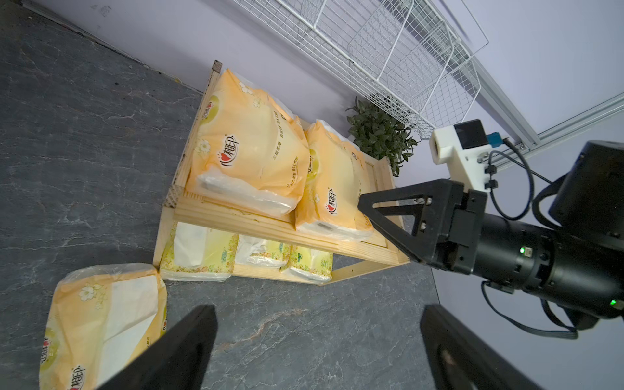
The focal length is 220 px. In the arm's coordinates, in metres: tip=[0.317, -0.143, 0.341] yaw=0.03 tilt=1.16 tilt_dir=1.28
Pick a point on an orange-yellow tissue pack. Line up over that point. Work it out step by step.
Orange-yellow tissue pack: at (250, 152)
Spot straight below the gripper: (184, 337)
Error right in the picture ≈ -0.024 m (as if seen from straight overhead; perspective puts the point's pixel right of the landing spot)
Error up in the picture ≈ 0.127 m
Picture right, in the arm's axes = (cos(yaw), sin(yaw)) = (cos(0.03), sin(0.03)) = (1.000, 0.030)
Picture up, in the arm's axes = (-sin(yaw), cos(yaw)) = (-0.030, 1.000)
Move = error right * picture right + error up * picture up = -0.024 * (1.000, 0.030) + 0.127 * (-0.030, 1.000) = (-0.028, 0.126) m
Target = tip + move = (0.317, -0.143) + (-0.028, 0.126) = (0.289, -0.017) m
Distance to move = sqrt((-0.028)^2 + 0.126^2) = 0.129 m
Lined up before the move (within 0.02 m)? 0.129 >= 0.02, so no
